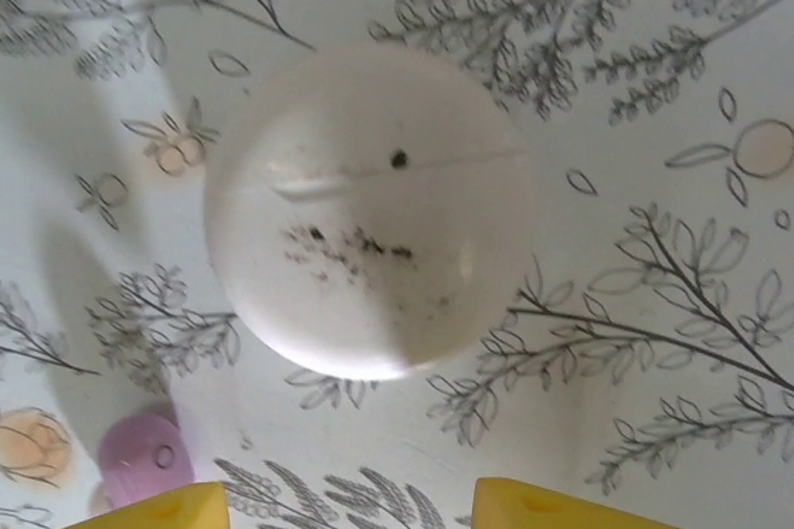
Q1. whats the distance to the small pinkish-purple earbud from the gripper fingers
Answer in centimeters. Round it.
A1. 5 cm from the fingertips.

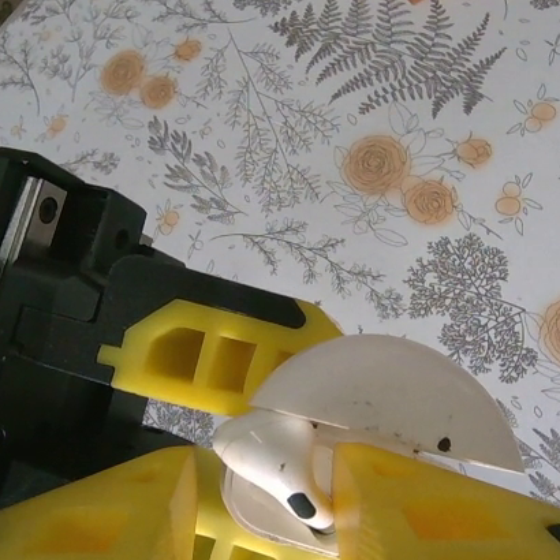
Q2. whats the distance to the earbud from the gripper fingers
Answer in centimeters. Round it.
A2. 1 cm from the fingertips.

